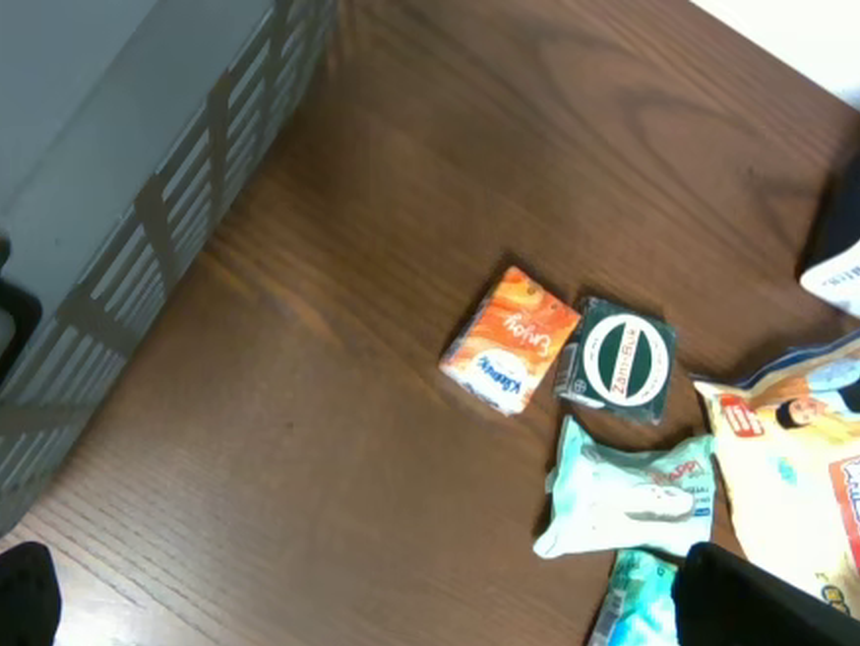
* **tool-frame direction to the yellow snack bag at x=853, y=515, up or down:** down
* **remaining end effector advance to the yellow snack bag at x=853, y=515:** 22.4 cm
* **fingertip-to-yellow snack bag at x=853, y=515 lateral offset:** right by 29.1 cm
